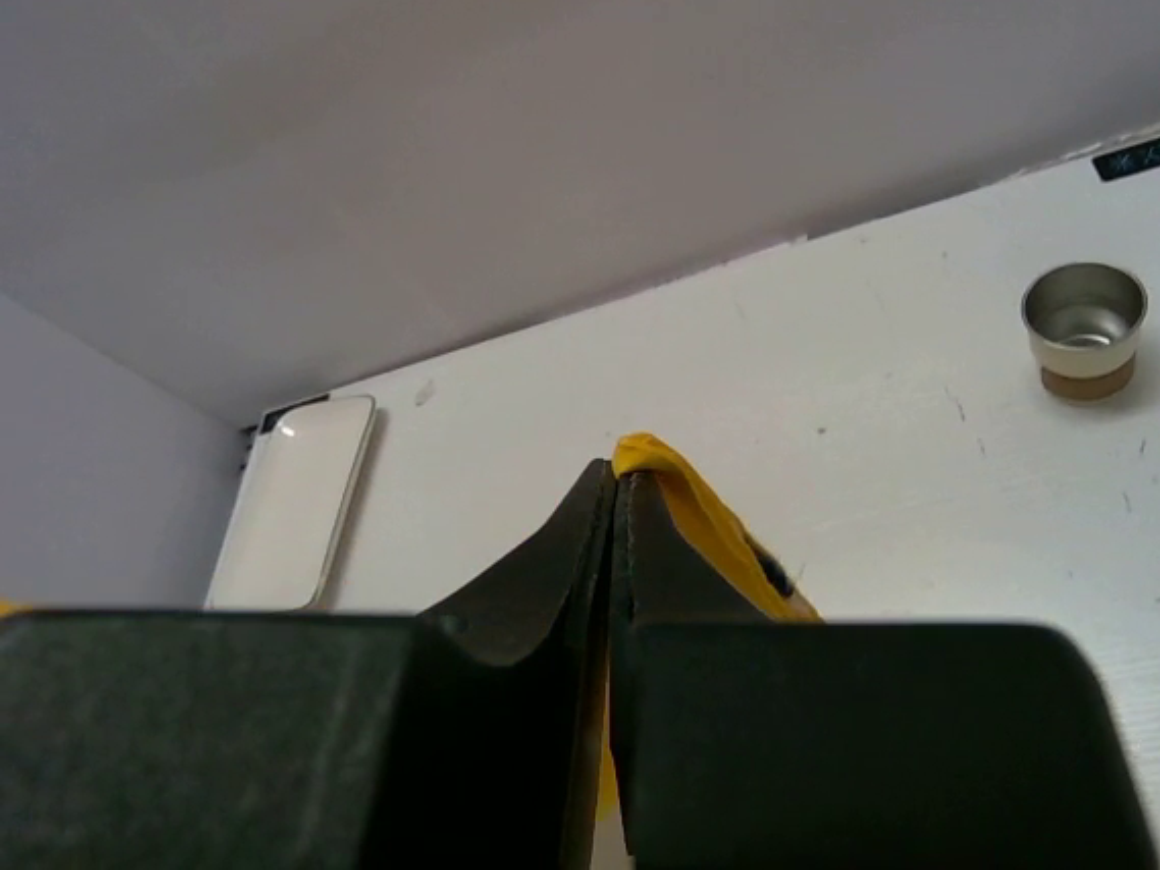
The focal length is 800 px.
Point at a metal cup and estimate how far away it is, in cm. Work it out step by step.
Location: (1085, 308)
Edges: (1084, 263), (1084, 400)
Size in pixels = 400 − 263 = 137 px
Real size ≈ 9.9 cm
Distance = focal length × real size ÷ size in pixels = 800 × 9.9 ÷ 137 = 57.8 cm
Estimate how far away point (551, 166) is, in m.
0.733
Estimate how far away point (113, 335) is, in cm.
90.6
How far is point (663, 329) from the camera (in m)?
0.811
